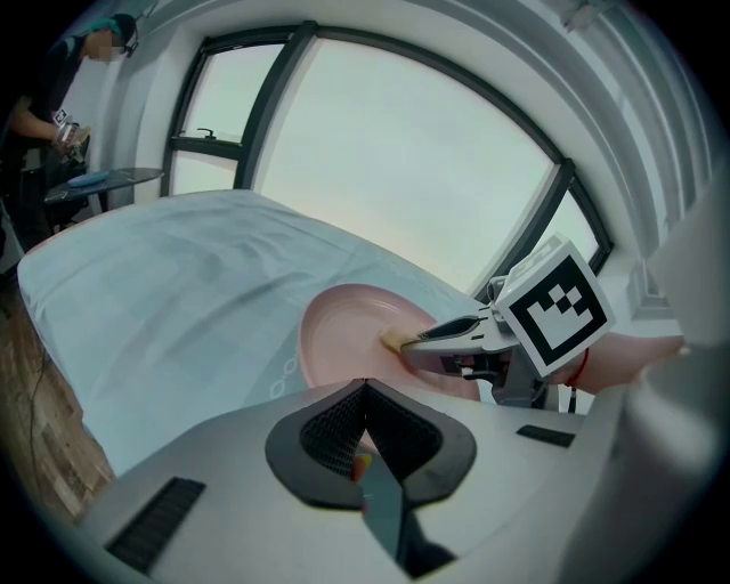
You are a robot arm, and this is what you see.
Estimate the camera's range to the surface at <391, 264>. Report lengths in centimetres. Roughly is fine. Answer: Roughly 57 centimetres from the viewpoint.
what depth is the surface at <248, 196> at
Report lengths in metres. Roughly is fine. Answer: It's about 0.54 metres away.
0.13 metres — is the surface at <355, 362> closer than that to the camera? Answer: Nope
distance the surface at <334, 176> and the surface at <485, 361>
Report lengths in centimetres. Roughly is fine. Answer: Looks like 103 centimetres.
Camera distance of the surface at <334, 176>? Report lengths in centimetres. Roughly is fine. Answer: Approximately 83 centimetres.
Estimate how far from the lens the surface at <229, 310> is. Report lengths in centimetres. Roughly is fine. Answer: Maybe 17 centimetres.
